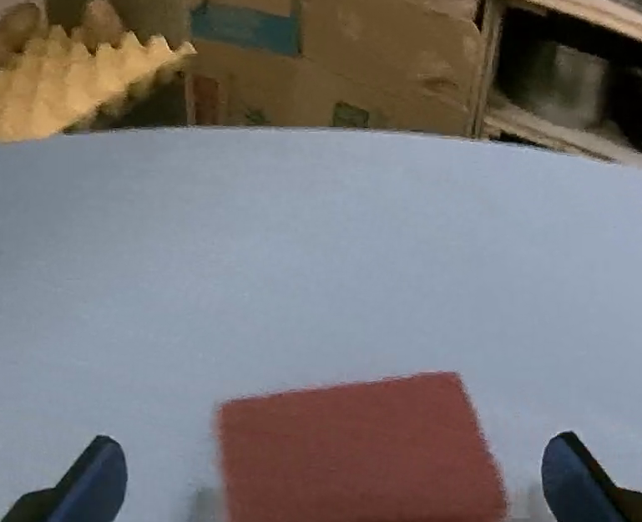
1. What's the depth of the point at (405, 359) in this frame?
Roughly 18.4 cm.
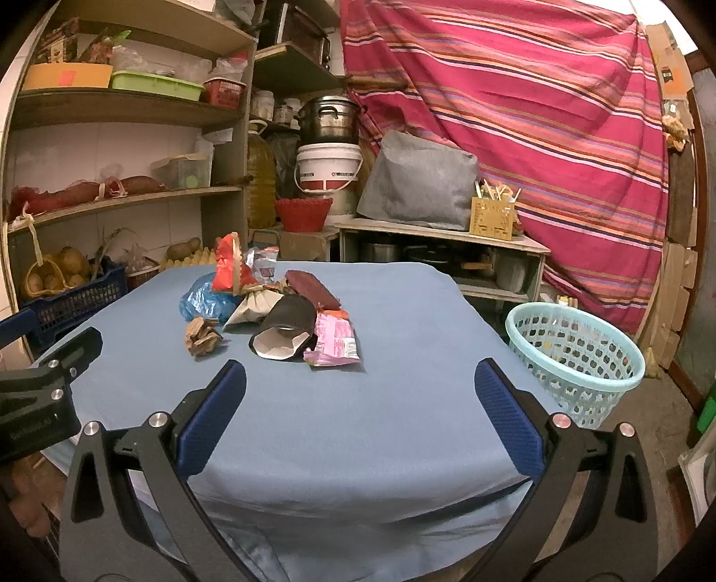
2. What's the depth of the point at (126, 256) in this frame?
Roughly 62.0 cm.
